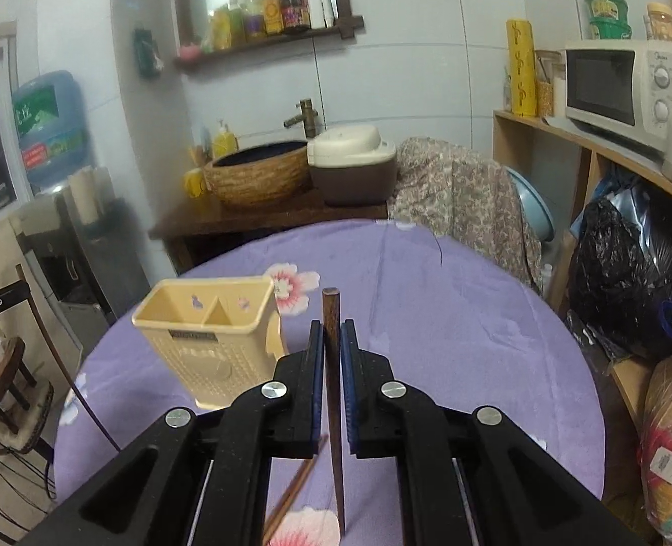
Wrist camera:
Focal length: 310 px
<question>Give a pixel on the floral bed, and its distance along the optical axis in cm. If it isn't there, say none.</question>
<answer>none</answer>
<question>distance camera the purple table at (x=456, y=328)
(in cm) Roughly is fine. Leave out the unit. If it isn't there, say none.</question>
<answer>40</answer>
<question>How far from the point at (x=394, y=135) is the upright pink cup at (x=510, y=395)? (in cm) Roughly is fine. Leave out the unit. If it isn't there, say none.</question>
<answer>none</answer>
